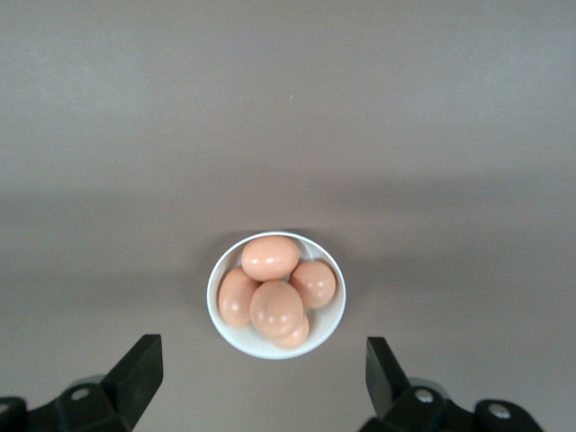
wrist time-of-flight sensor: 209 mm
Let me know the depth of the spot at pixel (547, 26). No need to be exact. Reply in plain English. Looks like 0.29 m.
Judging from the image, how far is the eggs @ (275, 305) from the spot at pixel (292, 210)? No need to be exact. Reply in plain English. The distance is about 0.10 m.
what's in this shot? A white bowl of brown eggs sits on a plain grey surface, with two black gripper fingers at the bottom corners of the frame.
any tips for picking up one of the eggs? Close slowly with very light force, since the shell could crack.
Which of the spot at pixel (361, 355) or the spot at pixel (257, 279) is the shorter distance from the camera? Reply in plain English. Going with the spot at pixel (257, 279).
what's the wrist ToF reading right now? The wrist time-of-flight sensor reads 209 mm.
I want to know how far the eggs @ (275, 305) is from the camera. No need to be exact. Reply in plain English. Roughly 0.26 m.
